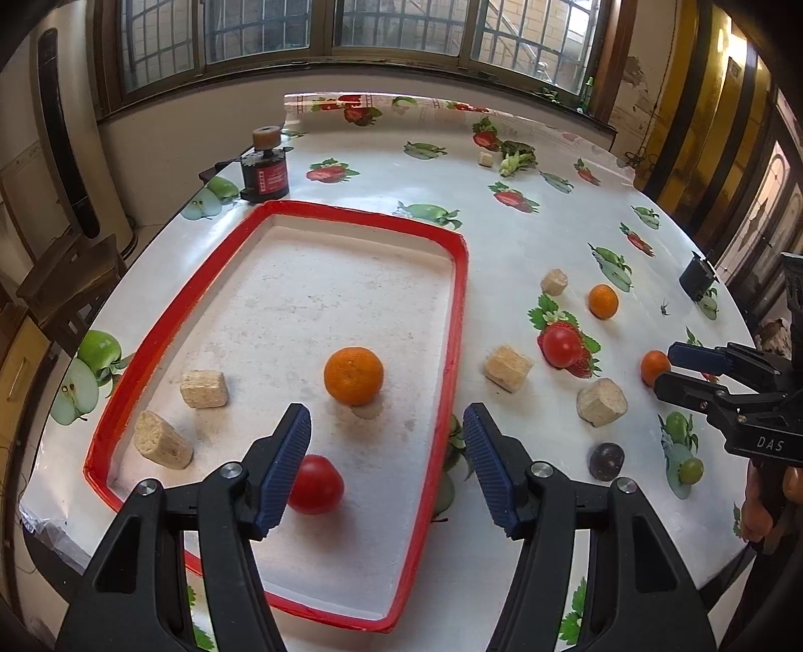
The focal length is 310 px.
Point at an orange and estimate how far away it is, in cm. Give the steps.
Location: (352, 372)
Endpoints: (323, 376), (383, 376)
Size in the image = 383 - 323 = 60 px
Real size ≈ 3.5 cm
Depth = focal length · real size / size in the image = 310 · 3.5 / 60 = 18.1 cm
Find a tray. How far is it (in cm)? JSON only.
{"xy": [305, 281], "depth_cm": 25.4}
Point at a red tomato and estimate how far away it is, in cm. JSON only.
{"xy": [316, 492], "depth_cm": 13.3}
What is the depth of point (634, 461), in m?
0.172
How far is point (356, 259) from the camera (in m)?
0.276
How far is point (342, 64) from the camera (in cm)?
92.3
